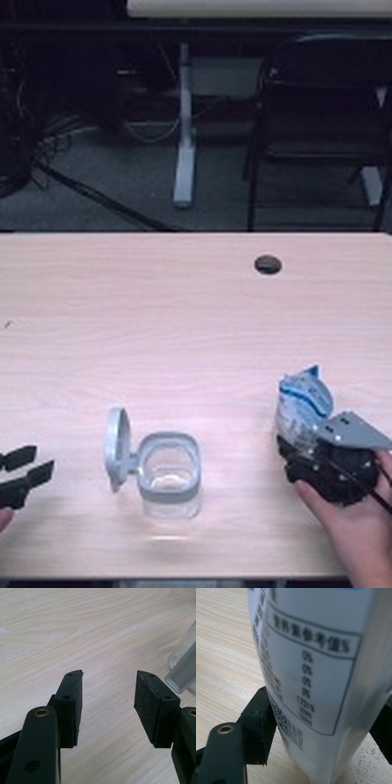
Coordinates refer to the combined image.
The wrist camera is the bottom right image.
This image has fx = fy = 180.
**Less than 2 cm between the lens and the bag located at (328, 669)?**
No.

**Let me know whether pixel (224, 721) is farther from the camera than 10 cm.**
Yes.

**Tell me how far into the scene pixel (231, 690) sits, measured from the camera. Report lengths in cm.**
16.7 cm, roughly.

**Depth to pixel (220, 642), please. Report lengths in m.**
Approximately 0.212 m.

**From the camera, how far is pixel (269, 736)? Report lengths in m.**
0.080 m.

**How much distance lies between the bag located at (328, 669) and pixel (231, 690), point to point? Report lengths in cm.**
Estimated: 14.5 cm.

